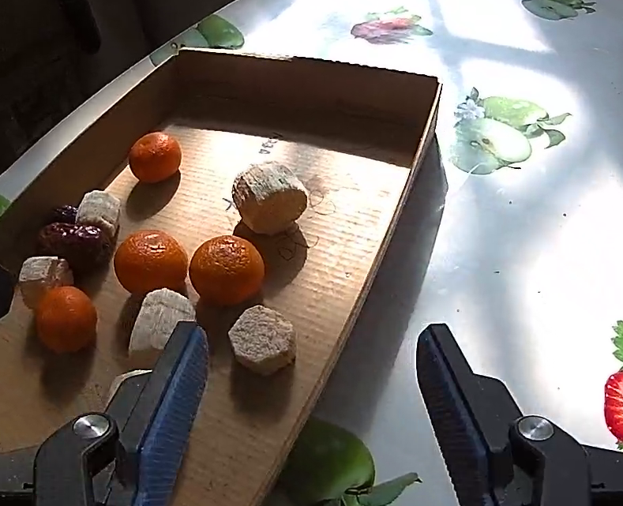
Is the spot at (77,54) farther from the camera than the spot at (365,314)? Yes
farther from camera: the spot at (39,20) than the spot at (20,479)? Yes
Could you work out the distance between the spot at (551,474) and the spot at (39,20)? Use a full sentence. distance from the spot at (551,474) to the spot at (39,20) is roughly 80.9 inches
